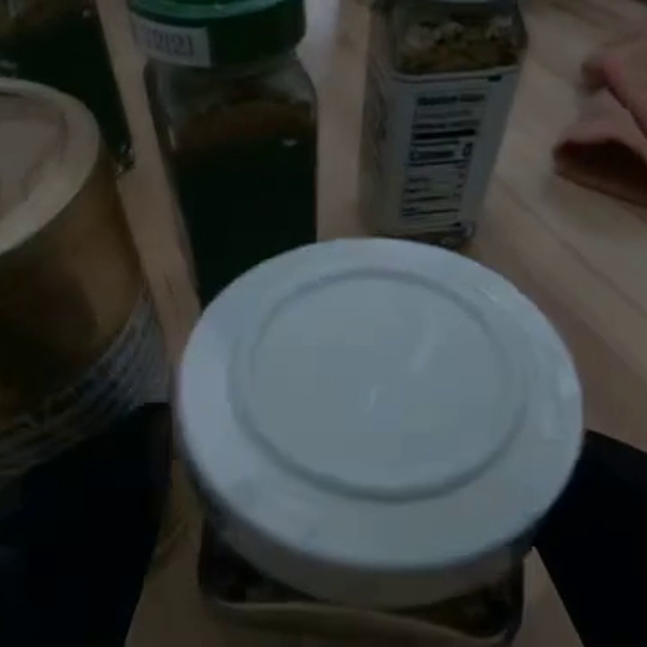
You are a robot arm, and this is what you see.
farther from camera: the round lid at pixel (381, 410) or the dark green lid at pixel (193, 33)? The more distant is the dark green lid.
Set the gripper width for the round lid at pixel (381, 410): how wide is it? Close to 5.5 cm.
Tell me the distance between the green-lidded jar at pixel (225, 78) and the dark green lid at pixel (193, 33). approx 1.4 cm
